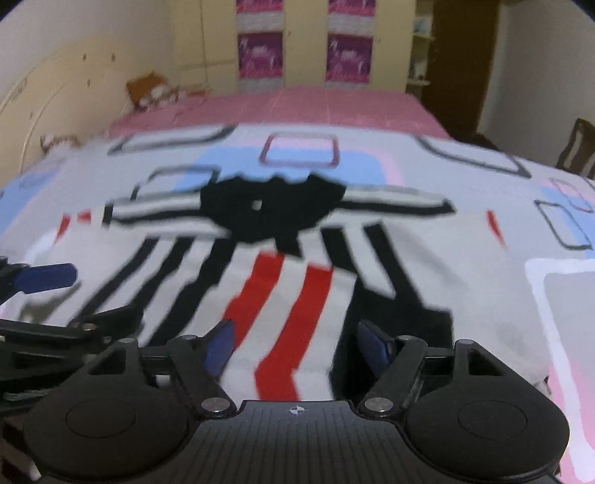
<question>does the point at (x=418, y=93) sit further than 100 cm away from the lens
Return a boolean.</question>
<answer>True</answer>
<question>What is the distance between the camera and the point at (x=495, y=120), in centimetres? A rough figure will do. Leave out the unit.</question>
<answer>233</answer>
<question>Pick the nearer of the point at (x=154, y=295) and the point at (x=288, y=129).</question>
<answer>point at (x=154, y=295)</answer>
